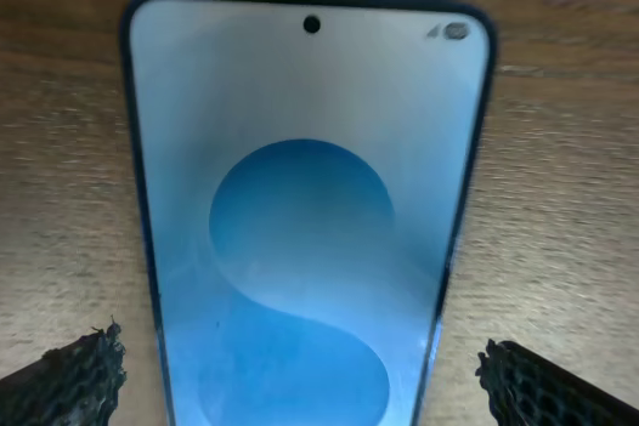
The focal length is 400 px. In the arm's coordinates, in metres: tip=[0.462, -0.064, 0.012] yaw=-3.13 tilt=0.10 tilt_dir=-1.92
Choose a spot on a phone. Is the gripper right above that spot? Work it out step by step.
Phone: pixel (305, 102)
Going straight down, the gripper lands at: (305, 320)
Error right in the picture ≈ 0.000 m
Error up in the picture ≈ 0.058 m
Picture right, in the arm's axes = (cos(yaw), sin(yaw)) = (cos(-3.13), sin(-3.13)) = (-1.000, -0.012)
Picture up, in the arm's axes = (-sin(yaw), cos(yaw)) = (0.012, -1.000)
Move = error right × picture right + error up × picture up = 0.000 × (-1.000, -0.012) + 0.058 × (0.012, -1.000) = (0.001, -0.058) m
New position = tip + move = (0.462, -0.064) + (0.001, -0.058) = (0.463, -0.122) m
Distance to move = √(0.001² + (-0.058)²) = 0.058 m
Lined up (within 0.02 m)? 0.058 ≥ 0.02, so no
